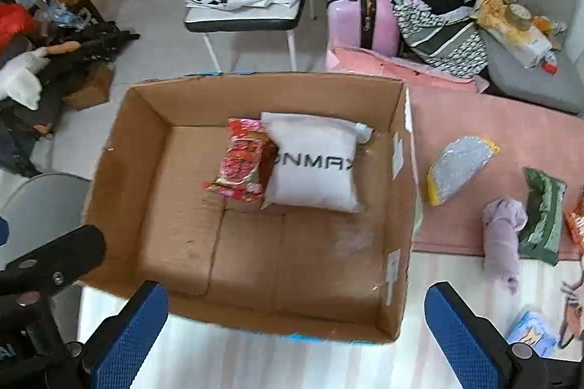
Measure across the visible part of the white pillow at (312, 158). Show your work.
True span ≈ 10.6 cm
Edges: (307, 206), (317, 116)
Span in pixels = √((317 − 307)² + (206 − 116)²) = 91 px
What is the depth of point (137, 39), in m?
1.64
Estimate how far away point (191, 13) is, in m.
0.97
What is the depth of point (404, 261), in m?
0.25
